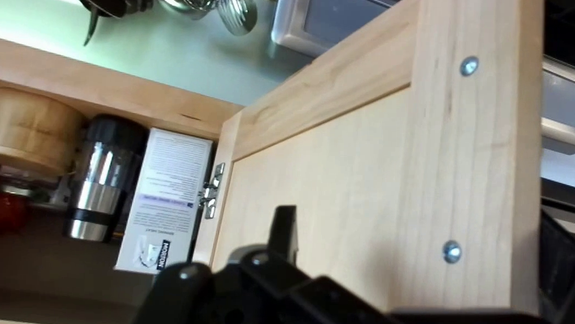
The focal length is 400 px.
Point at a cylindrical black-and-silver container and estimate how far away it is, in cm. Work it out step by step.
Position in the image: (109, 160)
Endpoints: (87, 239), (121, 118)
Apparent size = √((121 - 87)² + (239 - 118)²) = 126 px
Actual size ≈ 13.8 cm
Distance = focal length · actual size / apparent size = 400 · 13.8 / 126 = 43.8 cm
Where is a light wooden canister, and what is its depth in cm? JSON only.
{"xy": [29, 128], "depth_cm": 42.0}
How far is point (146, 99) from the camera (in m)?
0.435
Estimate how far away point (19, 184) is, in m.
0.510
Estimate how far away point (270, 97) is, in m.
0.344
